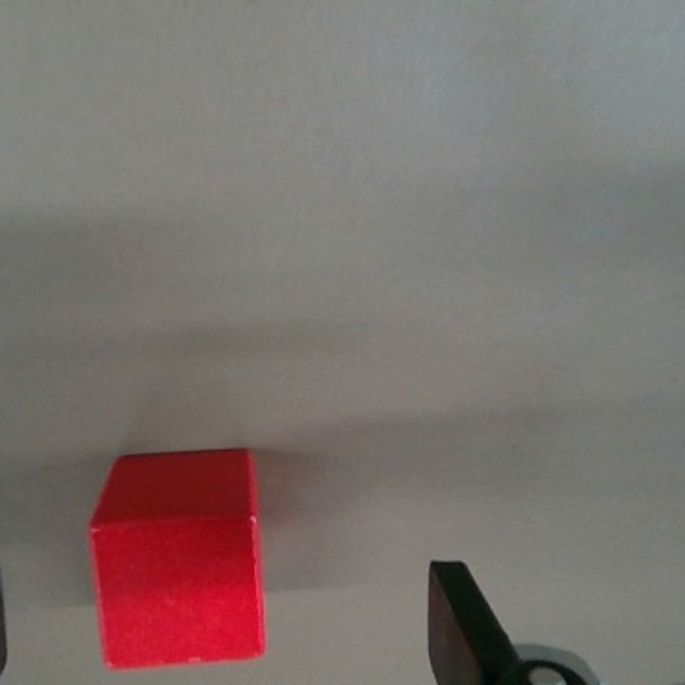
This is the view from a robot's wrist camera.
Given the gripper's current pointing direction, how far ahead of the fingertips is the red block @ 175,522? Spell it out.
forty-four millimetres
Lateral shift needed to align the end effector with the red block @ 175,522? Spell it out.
left: sixteen millimetres
